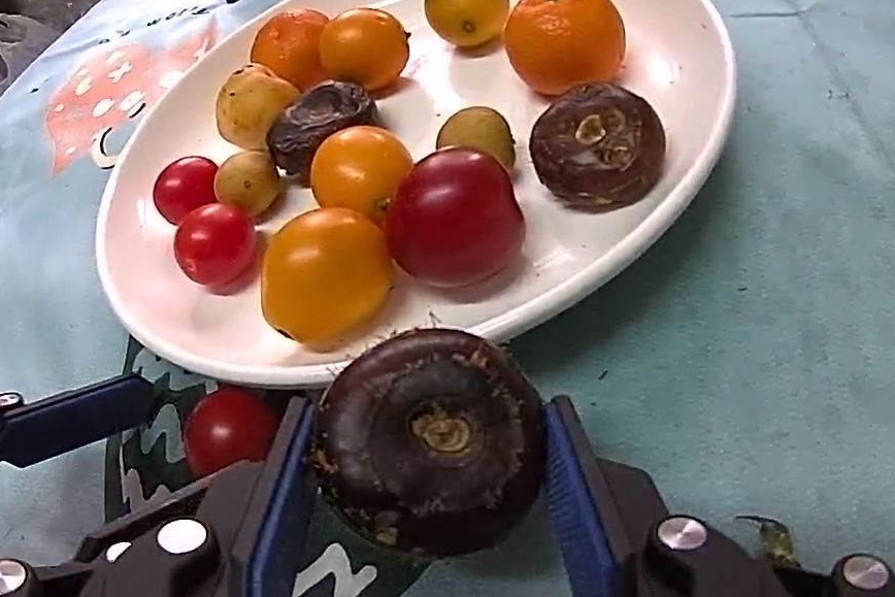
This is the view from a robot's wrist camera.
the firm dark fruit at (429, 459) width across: 1.6 inches
